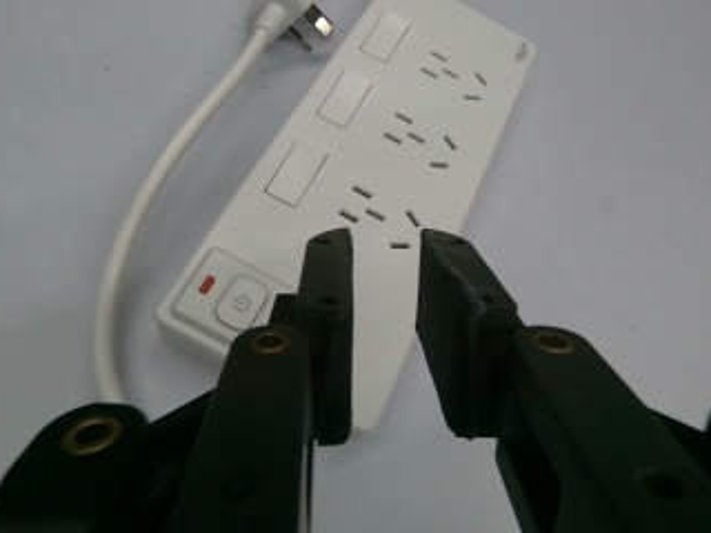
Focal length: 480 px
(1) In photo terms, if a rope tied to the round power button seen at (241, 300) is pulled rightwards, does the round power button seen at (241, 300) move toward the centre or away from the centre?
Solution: Toward the centre.
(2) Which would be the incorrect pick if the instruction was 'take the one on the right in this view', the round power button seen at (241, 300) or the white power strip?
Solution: The round power button.
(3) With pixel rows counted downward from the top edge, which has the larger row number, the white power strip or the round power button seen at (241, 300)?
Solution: The round power button.
